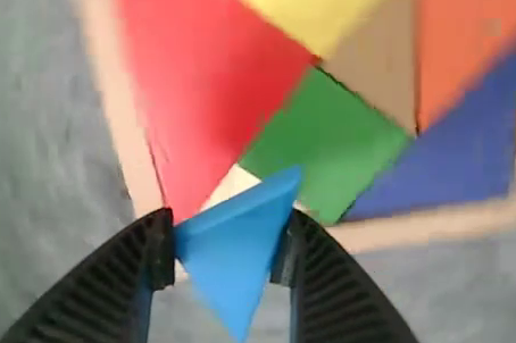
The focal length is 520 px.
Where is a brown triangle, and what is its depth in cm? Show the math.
Pixel: (376, 60)
Opposite edges: (331, 58), (414, 58)
Size in the image = 414 − 331 = 83 px
True size ≈ 2.3 cm
Distance from the camera = focal length × true size ÷ size in the image = 520 × 2.3 ÷ 83 = 14.4 cm
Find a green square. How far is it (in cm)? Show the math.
Pixel: (324, 145)
Opposite edges: (277, 112), (371, 186)
Size in the image = √((371 − 277)² + (186 − 112)²) = 120 px
True size ≈ 3.8 cm
Distance from the camera = focal length × true size ÷ size in the image = 520 × 3.8 ÷ 120 = 16.5 cm
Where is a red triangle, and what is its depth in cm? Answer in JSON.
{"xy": [193, 77], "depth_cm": 15.3}
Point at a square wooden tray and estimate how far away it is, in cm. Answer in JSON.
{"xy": [96, 65], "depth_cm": 15.4}
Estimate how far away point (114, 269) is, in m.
0.104
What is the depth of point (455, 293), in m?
0.179
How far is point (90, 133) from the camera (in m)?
0.164
